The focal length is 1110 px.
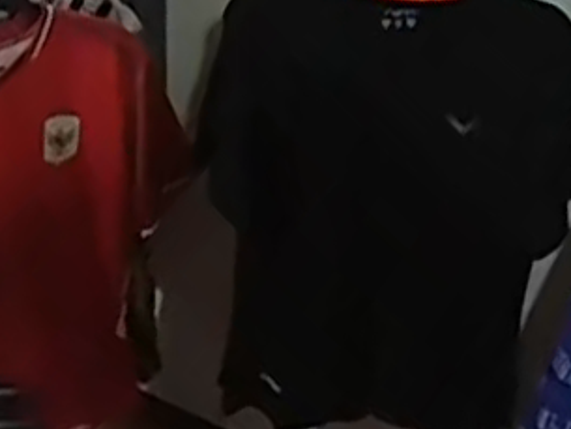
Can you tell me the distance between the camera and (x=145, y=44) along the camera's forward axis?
4.769ft

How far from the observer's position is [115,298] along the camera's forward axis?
5.197 feet

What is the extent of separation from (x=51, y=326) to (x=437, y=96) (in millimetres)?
600

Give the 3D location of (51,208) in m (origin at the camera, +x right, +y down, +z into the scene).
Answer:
(-0.299, -0.007, 1.426)

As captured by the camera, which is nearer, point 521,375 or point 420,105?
point 420,105

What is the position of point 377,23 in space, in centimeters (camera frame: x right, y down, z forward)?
(10.9, -22.7, 132.4)

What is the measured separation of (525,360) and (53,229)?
697 millimetres

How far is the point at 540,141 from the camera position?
139.4 cm

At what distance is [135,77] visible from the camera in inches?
56.74

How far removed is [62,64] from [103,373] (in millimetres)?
487

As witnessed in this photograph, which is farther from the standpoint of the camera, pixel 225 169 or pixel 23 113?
pixel 225 169

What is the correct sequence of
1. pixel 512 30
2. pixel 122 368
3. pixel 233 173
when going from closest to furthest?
pixel 512 30 → pixel 233 173 → pixel 122 368

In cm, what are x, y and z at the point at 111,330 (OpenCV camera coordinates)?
(-24.9, 16.6, 159.7)

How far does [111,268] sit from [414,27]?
0.548 m

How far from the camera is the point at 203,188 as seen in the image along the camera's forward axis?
1.511 metres

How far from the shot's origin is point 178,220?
5.184 feet

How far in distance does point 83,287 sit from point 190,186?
0.200 meters

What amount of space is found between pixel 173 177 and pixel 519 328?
0.533 metres

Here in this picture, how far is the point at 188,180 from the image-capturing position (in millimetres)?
1512

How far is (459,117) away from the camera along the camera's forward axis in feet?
4.564

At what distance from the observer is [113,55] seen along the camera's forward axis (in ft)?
4.587

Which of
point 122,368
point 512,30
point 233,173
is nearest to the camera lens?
point 512,30

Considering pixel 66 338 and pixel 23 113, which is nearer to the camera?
pixel 23 113
